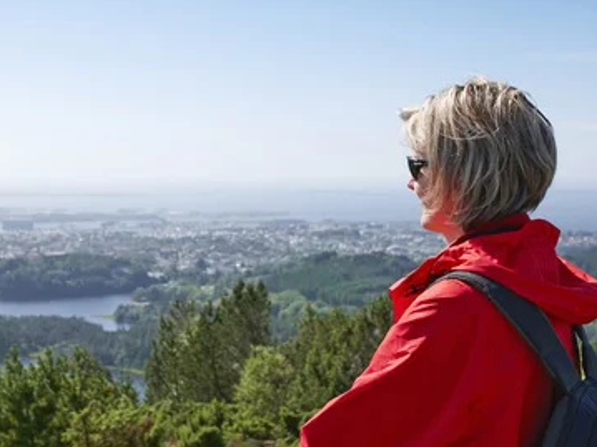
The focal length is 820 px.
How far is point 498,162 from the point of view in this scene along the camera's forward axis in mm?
1549

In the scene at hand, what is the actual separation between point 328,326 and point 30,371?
68.8 ft

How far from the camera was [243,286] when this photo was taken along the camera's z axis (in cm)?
3662

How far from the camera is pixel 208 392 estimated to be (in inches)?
1434

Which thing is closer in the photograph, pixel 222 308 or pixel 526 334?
pixel 526 334

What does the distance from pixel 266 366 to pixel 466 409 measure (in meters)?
29.0

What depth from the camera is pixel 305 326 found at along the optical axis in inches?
1318

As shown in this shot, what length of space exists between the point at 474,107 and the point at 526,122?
0.33ft

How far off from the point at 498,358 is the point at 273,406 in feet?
84.0

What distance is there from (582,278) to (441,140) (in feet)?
1.42

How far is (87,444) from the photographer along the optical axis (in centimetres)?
905

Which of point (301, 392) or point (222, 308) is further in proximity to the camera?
point (222, 308)

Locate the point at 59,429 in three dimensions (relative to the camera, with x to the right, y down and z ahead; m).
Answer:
(-2.90, 2.50, 9.78)

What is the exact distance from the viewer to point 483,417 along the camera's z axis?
58.1 inches

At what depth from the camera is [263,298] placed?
37.0 metres

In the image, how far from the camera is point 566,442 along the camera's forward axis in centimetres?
147

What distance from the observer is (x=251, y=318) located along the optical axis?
3673cm

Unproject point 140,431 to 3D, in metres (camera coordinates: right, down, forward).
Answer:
(-1.78, 2.35, 9.15)

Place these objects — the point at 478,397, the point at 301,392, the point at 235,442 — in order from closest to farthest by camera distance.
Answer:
the point at 478,397, the point at 235,442, the point at 301,392

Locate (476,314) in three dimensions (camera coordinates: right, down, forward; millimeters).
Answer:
(310, 160, 1445)

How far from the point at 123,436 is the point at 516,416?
8.21 m

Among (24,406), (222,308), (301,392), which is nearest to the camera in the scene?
(24,406)

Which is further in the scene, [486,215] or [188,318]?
[188,318]
